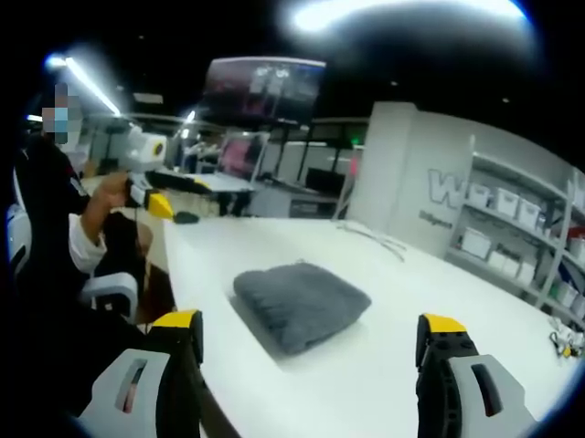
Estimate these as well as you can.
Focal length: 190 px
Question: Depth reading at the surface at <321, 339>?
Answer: 275 millimetres

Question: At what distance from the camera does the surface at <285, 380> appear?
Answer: 187 millimetres

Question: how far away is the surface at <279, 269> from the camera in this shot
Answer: 362 millimetres

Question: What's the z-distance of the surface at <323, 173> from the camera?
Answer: 3769 millimetres

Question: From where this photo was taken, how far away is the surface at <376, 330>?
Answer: 316 millimetres

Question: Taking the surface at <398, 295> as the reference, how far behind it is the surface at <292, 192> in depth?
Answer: 1983 millimetres

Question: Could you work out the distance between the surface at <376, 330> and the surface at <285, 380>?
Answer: 205 millimetres

